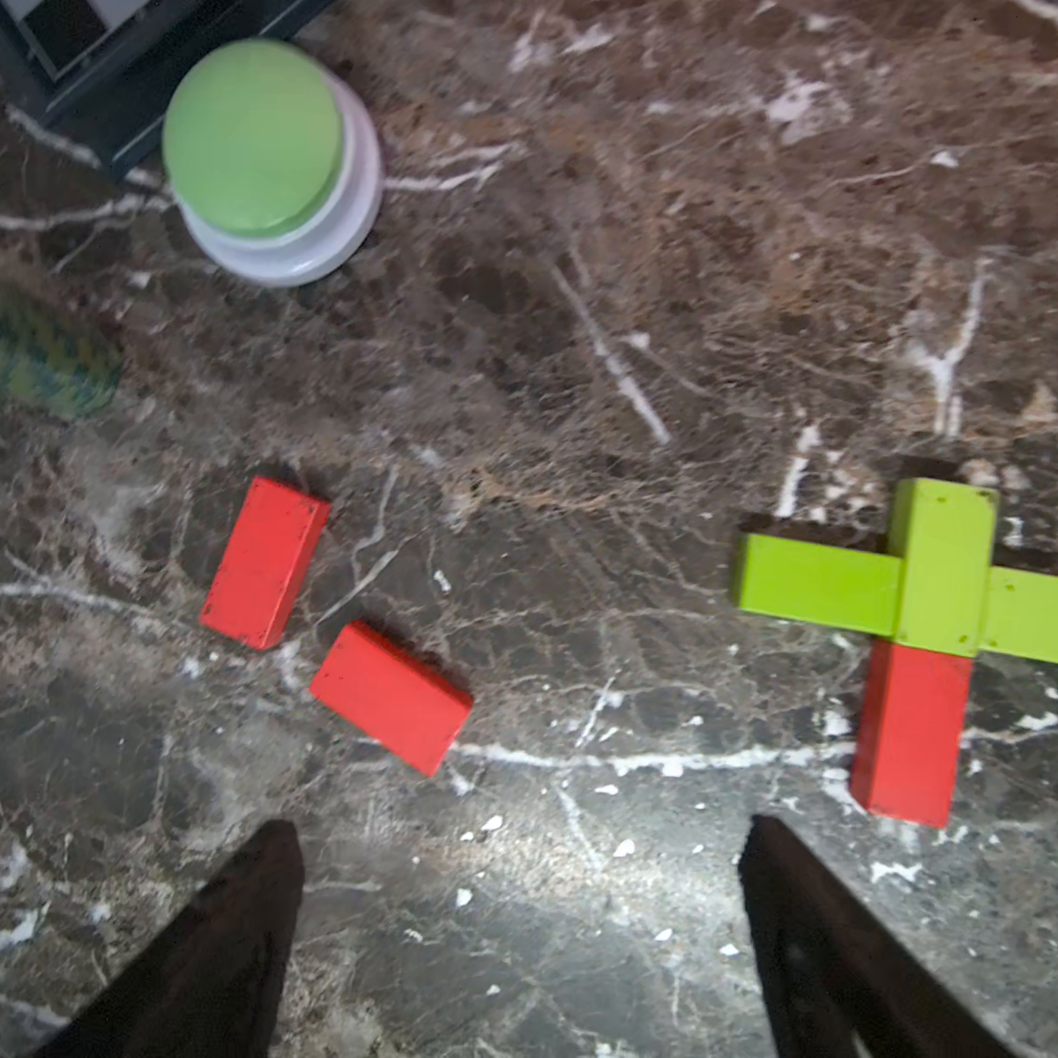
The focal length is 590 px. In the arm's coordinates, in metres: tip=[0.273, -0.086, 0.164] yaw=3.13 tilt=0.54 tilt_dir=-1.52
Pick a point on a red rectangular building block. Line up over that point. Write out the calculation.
Red rectangular building block: pixel (917, 681)
Spot straight below the gripper: (531, 670)
Error right in the image ≈ 0.146 m
Error up in the image ≈ -0.001 m
Image right, in the arm's axes = (cos(yaw), sin(yaw)) = (cos(3.13), sin(3.13)) = (-1.000, 0.012)
Image up, in the arm's axes = (-sin(yaw), cos(yaw)) = (-0.012, -1.000)
Move = error right × image right + error up × image up = 0.146 × (-1.000, 0.012) + (-0.001) × (-0.012, -1.000) = (-0.146, 0.003) m
New position = tip + move = (0.273, -0.086) + (-0.146, 0.003) = (0.127, -0.083) m
Distance to move = √((-0.146)² + 0.003²) = 0.146 m
Lined up before the move (within 0.02 m)? 0.146 ≥ 0.02, so no
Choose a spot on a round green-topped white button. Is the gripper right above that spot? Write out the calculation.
Round green-topped white button: pixel (253, 134)
Spot straight below the gripper: (531, 670)
Error right in the image ≈ -0.104 m
Error up in the image ≈ 0.196 m
Image right, in the arm's axes = (cos(yaw), sin(yaw)) = (cos(3.13), sin(3.13)) = (-1.000, 0.012)
Image up, in the arm's axes = (-sin(yaw), cos(yaw)) = (-0.012, -1.000)
Move = error right × image right + error up × image up = -0.104 × (-1.000, 0.012) + 0.196 × (-0.012, -1.000) = (0.102, -0.197) m
New position = tip + move = (0.273, -0.086) + (0.102, -0.197) = (0.375, -0.283) m
Distance to move = √(0.102² + (-0.197)²) = 0.222 m
Lined up (within 0.02 m)? 0.222 ≥ 0.02, so no
